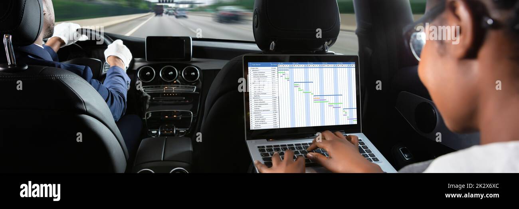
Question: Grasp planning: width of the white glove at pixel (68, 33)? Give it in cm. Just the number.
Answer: 10.3

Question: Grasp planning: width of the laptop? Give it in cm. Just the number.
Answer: 31.5

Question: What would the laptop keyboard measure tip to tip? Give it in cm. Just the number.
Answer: 30.4

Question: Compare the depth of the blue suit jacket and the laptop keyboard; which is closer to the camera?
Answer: laptop keyboard

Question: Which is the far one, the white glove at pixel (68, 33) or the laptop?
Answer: white glove

